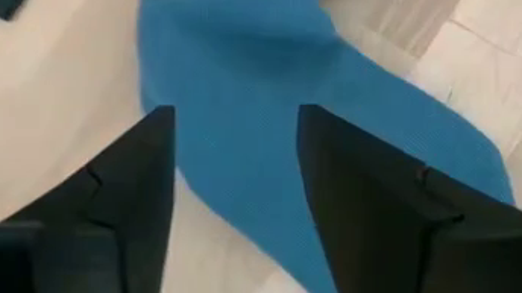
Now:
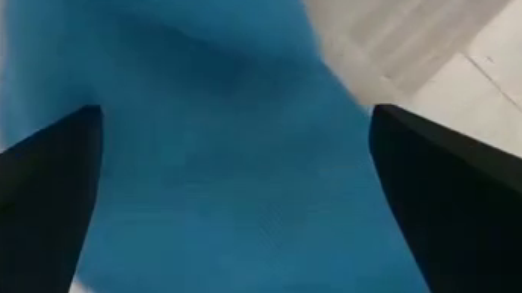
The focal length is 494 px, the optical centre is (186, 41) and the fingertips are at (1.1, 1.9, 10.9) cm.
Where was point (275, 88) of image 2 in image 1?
[319, 67]
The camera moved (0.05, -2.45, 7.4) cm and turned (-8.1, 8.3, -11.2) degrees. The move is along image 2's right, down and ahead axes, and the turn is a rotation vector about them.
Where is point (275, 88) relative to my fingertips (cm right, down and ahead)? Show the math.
In image 1: (319, 67)
Lens distortion: small
Without the rotation = (319, 67) rotated by (8.1, -8.3, 11.2) degrees = (244, 15)
Disparity in y = 15 - 88 = -73 px
Pixels from centre = 15 - 41 = -26 px
Depth = (focal length * move down - pixels from centre * move ahead) / disparity = (494 * (-2.45) - (-26) * 7.4) / (-73) = (-1210.3 - (-192.4)) / (-73) = -1017.9 / (-73) = 13.9 cm
Right of the camera = (x - centre x) * depth / focal length = (275 - 186) * 13.9 / 494 = 2.5 cm
Down from the camera = (y - centre y) * depth / focal length = (88 - 41) * 13.9 / 494 = 1.3 cm
Offset = (right, down, depth) - fingertips = (2.5, 1.3, 13.9) - (1.1, 1.9, 10.9) = (1.4, -0.6, 3.0) cm
If I closed now, would that point be between the fingertips? no
